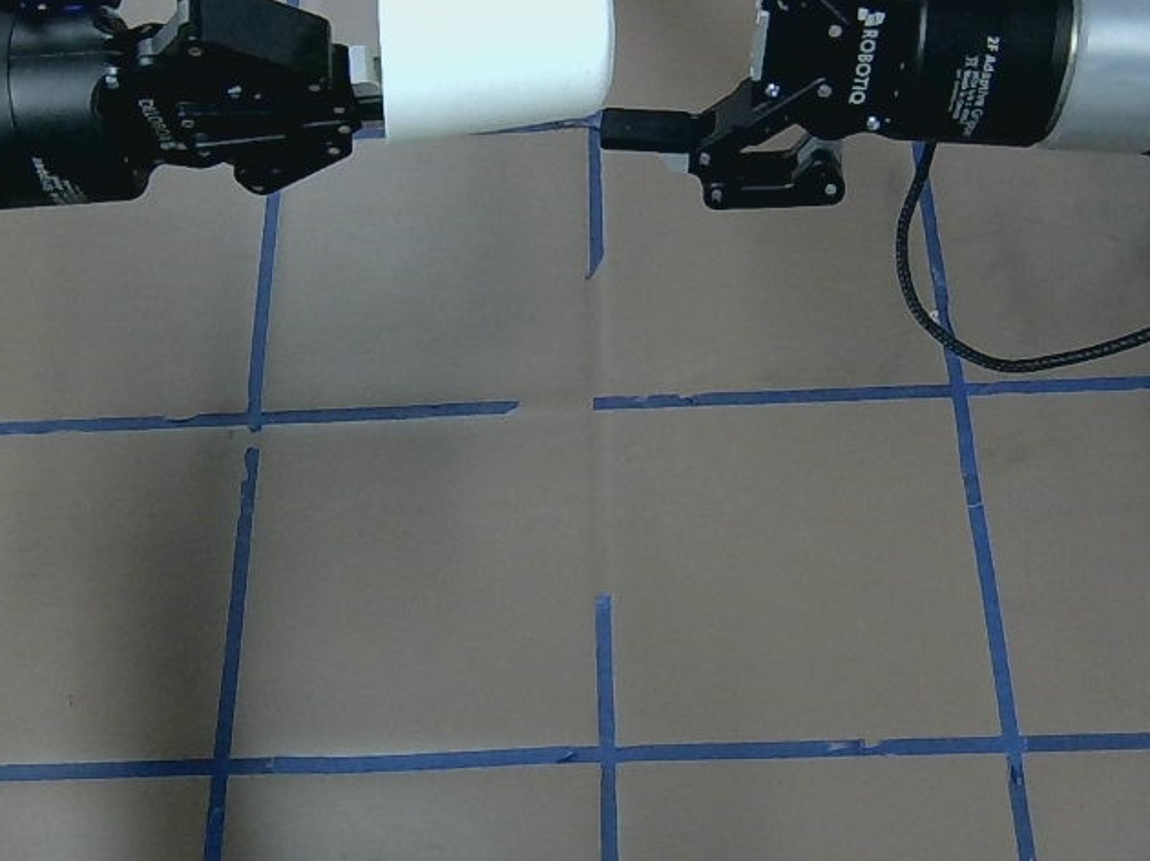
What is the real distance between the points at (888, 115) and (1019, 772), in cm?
45.4
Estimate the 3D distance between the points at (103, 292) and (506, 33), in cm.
58.8
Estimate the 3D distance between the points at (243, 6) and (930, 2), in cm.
24.8
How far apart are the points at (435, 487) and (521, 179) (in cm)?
25.3
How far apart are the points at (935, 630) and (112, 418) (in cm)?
57.8
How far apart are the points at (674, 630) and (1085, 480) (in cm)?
28.9
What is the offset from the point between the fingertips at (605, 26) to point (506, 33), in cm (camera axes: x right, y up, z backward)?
-3.6, -1.9, 5.3
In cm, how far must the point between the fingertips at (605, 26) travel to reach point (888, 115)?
11.6
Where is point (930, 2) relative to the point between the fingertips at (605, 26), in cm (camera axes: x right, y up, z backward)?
11.7, -0.5, 4.3
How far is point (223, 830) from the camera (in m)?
0.776
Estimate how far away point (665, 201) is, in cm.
94.7
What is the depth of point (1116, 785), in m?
0.763
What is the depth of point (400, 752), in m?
0.795
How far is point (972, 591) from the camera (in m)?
0.815
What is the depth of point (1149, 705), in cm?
77.9
